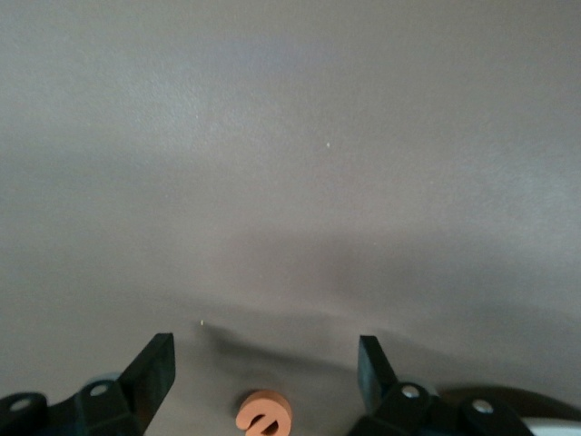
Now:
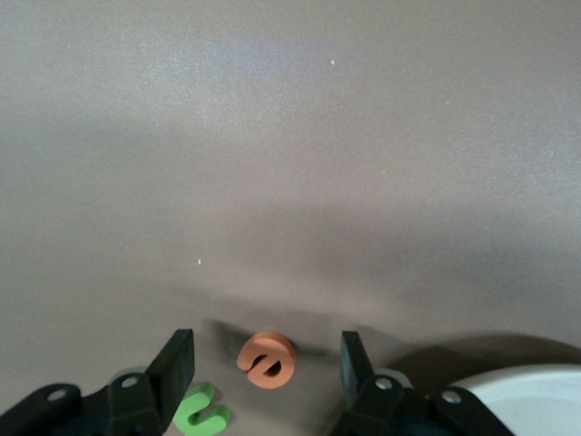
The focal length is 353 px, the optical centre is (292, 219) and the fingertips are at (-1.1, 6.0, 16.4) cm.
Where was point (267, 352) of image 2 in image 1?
[265, 411]
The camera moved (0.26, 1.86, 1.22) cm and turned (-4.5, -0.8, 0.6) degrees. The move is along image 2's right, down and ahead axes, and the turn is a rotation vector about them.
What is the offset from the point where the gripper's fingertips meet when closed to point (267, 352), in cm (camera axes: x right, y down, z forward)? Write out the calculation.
In image 1: (265, 411)
Lens distortion: small, but the shift is too small to rely on once the turn is undone
Depth by eye ≈ 16.3 cm
Right of the camera = (x - centre x) · depth / focal length = (267 - 292) · 16.3 / 353 = -1.2 cm
Down from the camera = (y - centre y) · depth / focal length = (352 - 219) · 16.3 / 353 = 6.1 cm
From the fingertips = (right, down, depth) - fingertips = (-1.2, 6.1, 16.3) - (-1.1, 6.0, 16.4) = (-0.1, 0.1, -0.1) cm
Between the fingers? yes
